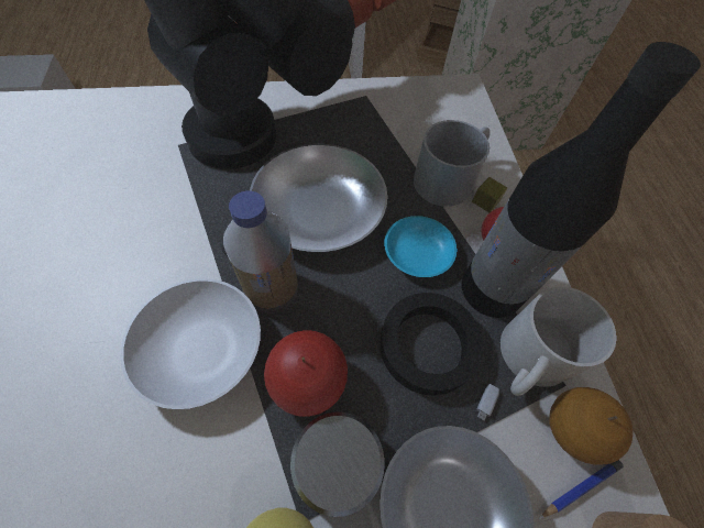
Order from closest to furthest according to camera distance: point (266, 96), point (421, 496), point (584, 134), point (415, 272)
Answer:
point (584, 134) < point (421, 496) < point (415, 272) < point (266, 96)

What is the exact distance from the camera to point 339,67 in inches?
20.61

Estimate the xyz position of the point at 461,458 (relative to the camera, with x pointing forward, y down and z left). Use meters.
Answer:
(0.388, 0.188, -0.106)

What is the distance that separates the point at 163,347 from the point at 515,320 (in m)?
0.38

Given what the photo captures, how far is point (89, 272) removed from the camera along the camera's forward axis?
1.579 feet

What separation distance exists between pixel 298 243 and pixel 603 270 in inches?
52.95

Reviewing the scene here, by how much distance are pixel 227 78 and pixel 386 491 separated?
1.521ft

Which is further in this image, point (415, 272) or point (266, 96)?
point (266, 96)

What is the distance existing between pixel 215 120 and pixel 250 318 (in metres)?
0.27

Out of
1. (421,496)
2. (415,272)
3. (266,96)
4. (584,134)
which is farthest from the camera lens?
(266,96)

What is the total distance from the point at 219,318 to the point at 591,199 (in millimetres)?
379

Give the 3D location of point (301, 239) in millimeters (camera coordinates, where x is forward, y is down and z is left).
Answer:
(506, -31, 63)

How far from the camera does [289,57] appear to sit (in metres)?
0.46

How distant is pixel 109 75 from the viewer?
1845mm

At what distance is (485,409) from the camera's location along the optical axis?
1.351ft

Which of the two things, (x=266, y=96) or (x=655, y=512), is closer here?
(x=655, y=512)

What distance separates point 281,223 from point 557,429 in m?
0.33

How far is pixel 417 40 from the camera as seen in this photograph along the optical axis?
2.08 meters

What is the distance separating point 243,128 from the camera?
1.806 ft

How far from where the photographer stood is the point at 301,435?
1.211 feet

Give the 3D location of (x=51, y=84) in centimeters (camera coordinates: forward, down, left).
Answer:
(150.4, -67.6, 113.1)

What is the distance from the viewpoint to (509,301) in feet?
1.42
